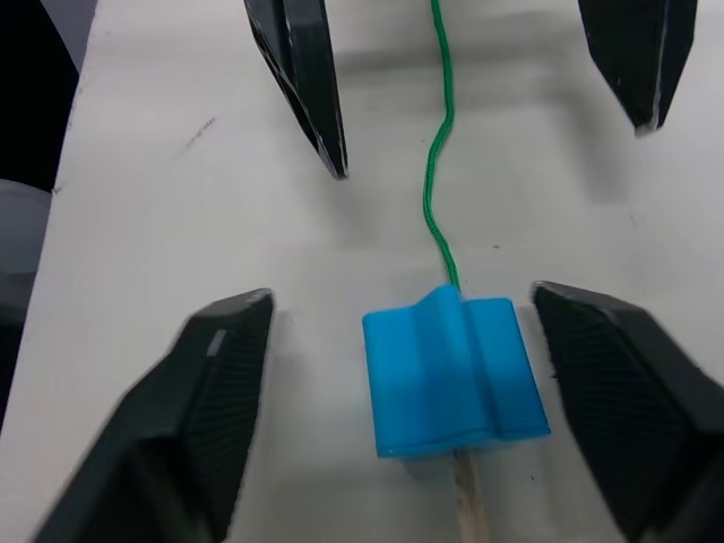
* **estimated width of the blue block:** 3.3 centimeters
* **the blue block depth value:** 8.6 centimeters
